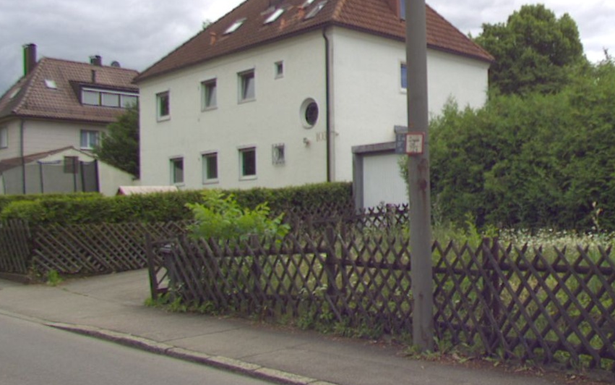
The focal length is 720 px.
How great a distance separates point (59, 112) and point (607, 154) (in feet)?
139

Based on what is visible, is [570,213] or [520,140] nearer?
[570,213]

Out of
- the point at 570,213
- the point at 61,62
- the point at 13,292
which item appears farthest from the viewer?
the point at 61,62

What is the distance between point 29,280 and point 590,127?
1115 cm

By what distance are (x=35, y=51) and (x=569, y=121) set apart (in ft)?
151

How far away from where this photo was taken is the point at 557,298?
668cm

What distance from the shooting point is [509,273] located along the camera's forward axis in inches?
244

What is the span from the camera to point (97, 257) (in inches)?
632

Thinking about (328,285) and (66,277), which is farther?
(66,277)

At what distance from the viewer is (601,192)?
31.9 ft

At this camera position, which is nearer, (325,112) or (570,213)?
(570,213)

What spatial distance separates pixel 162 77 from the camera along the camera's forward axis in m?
32.4

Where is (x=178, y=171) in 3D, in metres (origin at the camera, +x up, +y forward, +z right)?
(0.97, 34.98, -5.76)

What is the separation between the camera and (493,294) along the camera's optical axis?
24.8ft

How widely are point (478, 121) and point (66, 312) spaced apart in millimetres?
6956

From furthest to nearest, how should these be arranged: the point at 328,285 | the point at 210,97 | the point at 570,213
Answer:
the point at 210,97 → the point at 570,213 → the point at 328,285

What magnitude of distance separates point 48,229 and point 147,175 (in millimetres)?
17807

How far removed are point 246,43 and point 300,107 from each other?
4.36 meters

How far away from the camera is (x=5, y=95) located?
169 ft

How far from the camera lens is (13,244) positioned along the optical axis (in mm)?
16544

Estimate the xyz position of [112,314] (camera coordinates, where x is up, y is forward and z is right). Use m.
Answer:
(-1.70, 11.07, -2.73)

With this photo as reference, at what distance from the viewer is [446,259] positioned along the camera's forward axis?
22.4 feet

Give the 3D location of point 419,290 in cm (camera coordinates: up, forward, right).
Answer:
(-90, 673, 107)
